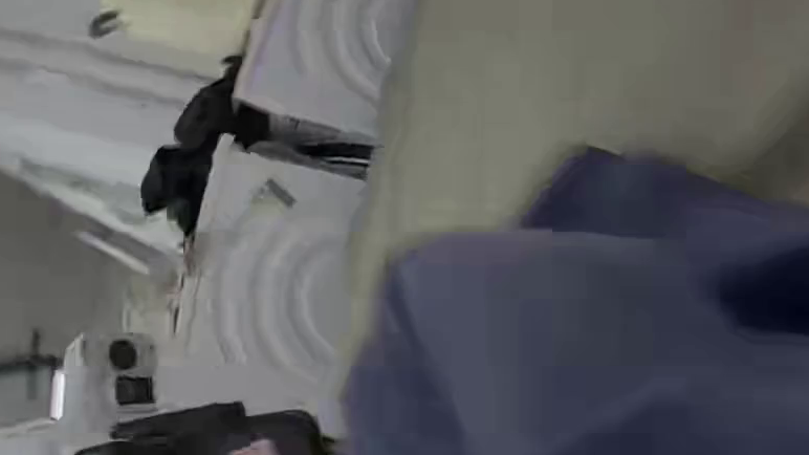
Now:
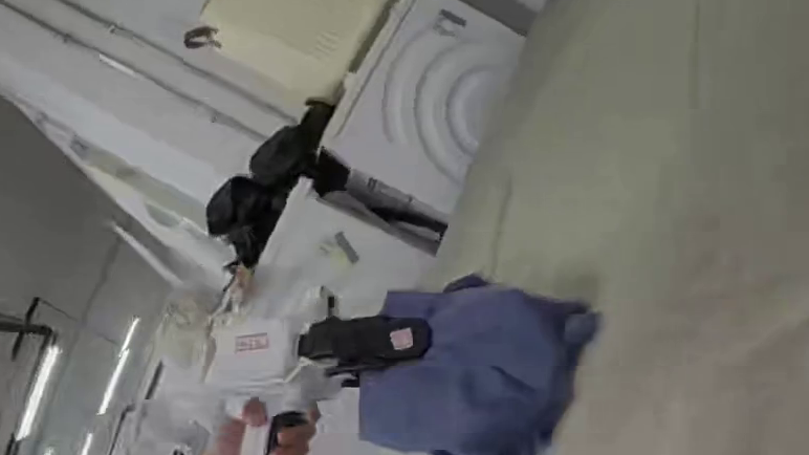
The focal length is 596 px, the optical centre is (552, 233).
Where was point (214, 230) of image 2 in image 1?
[152, 208]
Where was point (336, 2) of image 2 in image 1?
out of view
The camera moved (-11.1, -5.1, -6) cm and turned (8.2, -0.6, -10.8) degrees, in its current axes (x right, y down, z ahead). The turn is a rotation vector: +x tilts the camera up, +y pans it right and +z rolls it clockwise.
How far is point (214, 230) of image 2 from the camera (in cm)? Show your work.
Same point in image 1: (152, 208)
Lens distortion: too large to triangulate
Estimated depth ~ 125.1 cm
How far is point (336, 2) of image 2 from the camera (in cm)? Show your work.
Same point in image 1: out of view, so can't triangulate
Estimated depth ~ 147.8 cm
